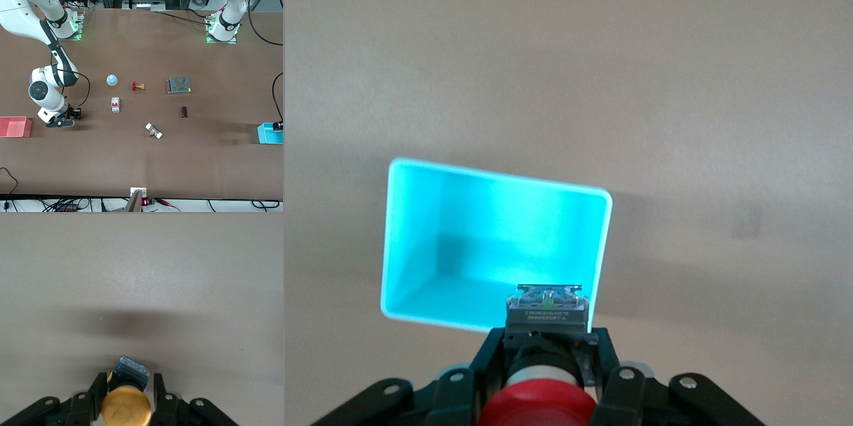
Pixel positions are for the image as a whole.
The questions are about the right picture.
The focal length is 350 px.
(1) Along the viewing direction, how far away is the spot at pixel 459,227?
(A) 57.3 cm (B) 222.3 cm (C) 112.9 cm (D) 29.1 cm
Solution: D
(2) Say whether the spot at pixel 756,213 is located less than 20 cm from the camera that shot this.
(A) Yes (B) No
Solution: B
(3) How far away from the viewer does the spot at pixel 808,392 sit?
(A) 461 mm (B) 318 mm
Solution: B
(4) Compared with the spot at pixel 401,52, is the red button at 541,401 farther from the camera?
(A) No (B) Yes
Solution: A
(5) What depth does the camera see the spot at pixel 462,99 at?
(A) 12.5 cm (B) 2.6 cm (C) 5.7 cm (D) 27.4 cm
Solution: D
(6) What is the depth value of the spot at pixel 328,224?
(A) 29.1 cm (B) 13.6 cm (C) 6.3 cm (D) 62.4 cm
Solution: A
